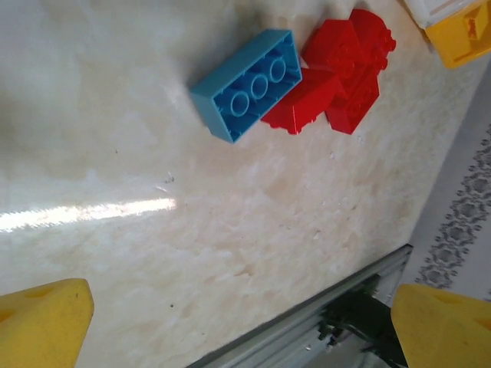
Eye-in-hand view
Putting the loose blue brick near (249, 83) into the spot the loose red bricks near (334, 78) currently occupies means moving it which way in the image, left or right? Right.
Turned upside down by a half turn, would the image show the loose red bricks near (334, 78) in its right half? No.
